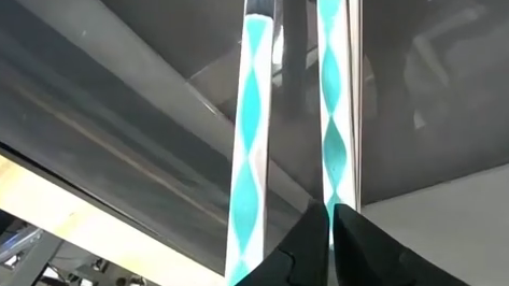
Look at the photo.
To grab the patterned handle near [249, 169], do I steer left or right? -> Horizontally, the patterned handle near [249, 169] is offset from the gripper to the left.
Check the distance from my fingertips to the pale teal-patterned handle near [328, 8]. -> From the end effector fingertips to the pale teal-patterned handle near [328, 8] it is 61 mm.
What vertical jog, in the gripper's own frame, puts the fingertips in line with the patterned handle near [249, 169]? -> The gripper-frame vertical offset from the gripper line to the patterned handle near [249, 169] comes out to 23 mm up.
